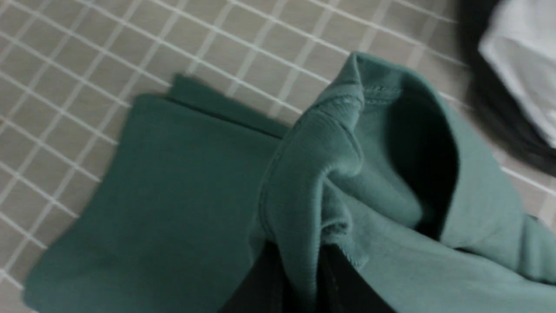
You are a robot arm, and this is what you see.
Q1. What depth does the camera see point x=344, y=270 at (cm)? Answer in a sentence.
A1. From the viewpoint of this photo, point x=344, y=270 is 9.2 centimetres away.

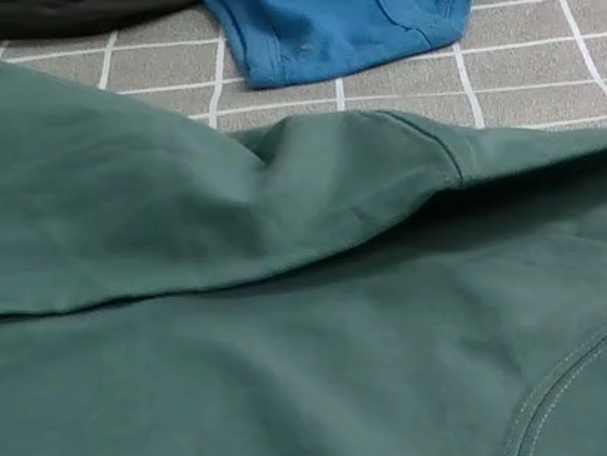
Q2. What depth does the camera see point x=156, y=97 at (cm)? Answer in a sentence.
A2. From the viewpoint of this photo, point x=156, y=97 is 52.8 centimetres away.

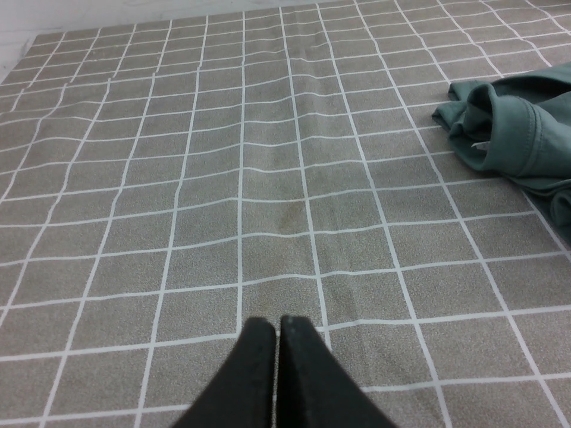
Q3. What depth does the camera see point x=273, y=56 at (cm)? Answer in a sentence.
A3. From the viewpoint of this photo, point x=273, y=56 is 58.3 centimetres away.

